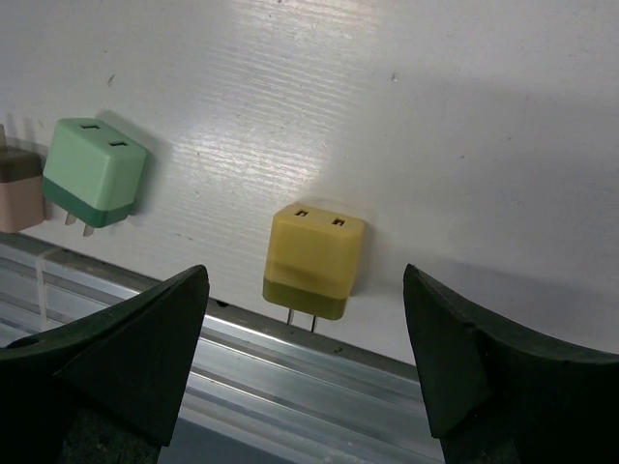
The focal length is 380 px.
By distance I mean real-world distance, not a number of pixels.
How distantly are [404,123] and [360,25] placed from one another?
44mm

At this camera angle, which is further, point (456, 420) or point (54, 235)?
point (54, 235)

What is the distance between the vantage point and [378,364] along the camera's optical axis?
0.684ft

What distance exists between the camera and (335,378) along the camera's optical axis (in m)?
0.218

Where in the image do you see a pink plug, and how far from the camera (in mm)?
(17, 194), 214 mm

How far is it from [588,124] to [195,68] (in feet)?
0.566

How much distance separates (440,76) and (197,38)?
0.369 feet

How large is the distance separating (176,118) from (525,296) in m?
0.191

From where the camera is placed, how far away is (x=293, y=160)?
0.604 ft

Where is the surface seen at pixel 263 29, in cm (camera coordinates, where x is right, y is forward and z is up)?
(-2.4, 16.9, 8.9)

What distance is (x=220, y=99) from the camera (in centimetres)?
18.4

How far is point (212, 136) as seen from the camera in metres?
0.191

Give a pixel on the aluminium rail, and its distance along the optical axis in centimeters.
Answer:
[289,386], 22.8 centimeters

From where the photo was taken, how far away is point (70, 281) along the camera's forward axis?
249 millimetres

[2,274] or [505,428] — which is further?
[2,274]

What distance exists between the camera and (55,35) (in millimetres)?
197

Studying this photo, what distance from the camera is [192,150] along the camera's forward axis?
0.197 meters

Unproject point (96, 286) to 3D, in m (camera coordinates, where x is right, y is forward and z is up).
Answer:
(-0.143, 0.244, -0.037)
